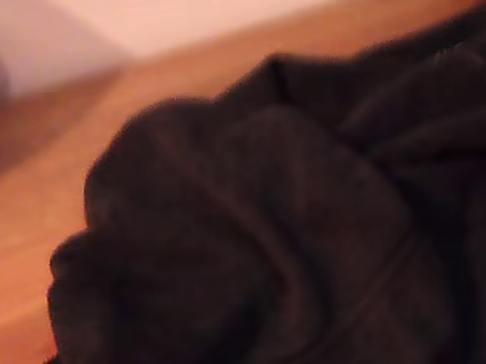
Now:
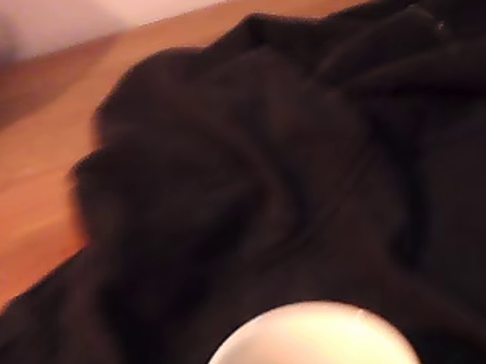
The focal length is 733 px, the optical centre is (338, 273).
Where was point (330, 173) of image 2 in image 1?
[360, 266]
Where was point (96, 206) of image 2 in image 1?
[78, 305]
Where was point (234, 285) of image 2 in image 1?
out of view
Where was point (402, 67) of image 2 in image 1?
[449, 127]
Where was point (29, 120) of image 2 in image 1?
[13, 176]
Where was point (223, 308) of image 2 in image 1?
out of view
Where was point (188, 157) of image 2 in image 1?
[191, 240]
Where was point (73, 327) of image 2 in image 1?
out of view
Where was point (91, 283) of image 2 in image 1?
out of view
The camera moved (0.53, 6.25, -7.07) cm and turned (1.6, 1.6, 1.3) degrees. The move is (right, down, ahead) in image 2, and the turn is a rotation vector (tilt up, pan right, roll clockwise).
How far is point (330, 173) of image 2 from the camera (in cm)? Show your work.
In image 1: (360, 266)
Lens distortion: small
Without the rotation = (360, 266) rotated by (-1.6, -1.6, -1.3) degrees = (340, 286)
Shift in y = 286 − 173 = 113 px
Pixels from centre = 286 − 273 = 13 px
Depth = (focal length × move down − pixels from centre × move ahead) ÷ shift = (733 × 6.25 − 13 × (-7.07)) ÷ 113 = (4581.25 − (-91.91)) ÷ 113 = 4673.16 ÷ 113 = 41.4 cm
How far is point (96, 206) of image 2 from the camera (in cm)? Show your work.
In image 1: (78, 305)
Lens distortion: small
Without the rotation = (78, 305) rotated by (-1.6, -1.6, -1.3) degrees = (55, 332)
Shift in y = 332 − 206 = 126 px
Pixels from centre = 332 − 273 = 59 px
Depth = (focal length × move down − pixels from centre × move ahead) ÷ shift = (733 × 6.25 − 59 × (-7.07)) ÷ 126 = (4581.25 − (-417.13)) ÷ 126 = 4998.38 ÷ 126 = 39.7 cm
